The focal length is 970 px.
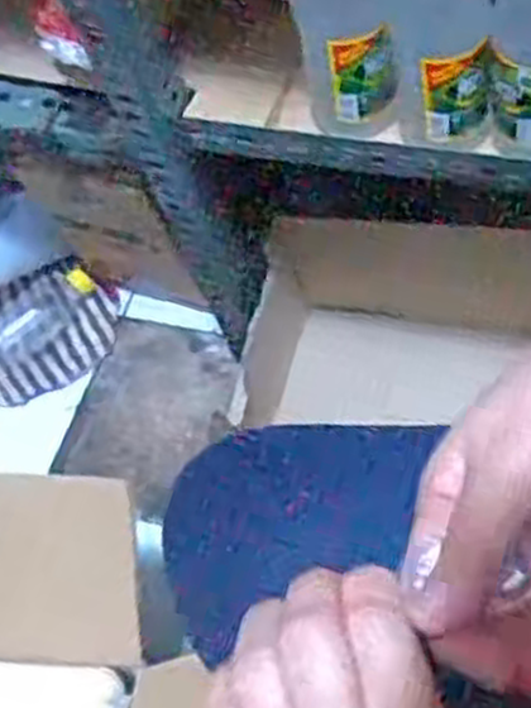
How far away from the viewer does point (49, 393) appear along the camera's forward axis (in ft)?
3.52

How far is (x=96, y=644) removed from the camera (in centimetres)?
71.4

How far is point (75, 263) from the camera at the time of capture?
108.7 centimetres

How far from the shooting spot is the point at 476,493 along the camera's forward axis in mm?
317

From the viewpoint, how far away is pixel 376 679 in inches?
11.54

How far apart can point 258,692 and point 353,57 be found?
39.9cm

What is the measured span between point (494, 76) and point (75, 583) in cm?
43.6

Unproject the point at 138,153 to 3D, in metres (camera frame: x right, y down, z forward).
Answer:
(-0.092, -0.149, 0.721)

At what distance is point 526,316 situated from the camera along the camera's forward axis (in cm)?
95.4

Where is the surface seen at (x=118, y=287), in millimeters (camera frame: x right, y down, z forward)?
(-156, -77, 1092)

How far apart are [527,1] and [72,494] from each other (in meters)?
0.44

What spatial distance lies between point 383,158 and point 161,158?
0.18 metres

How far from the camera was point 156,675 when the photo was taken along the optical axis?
0.71 metres

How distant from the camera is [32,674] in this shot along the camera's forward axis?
28.62 inches

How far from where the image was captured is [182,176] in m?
0.73

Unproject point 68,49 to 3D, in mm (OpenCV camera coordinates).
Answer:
(-137, -214, 683)
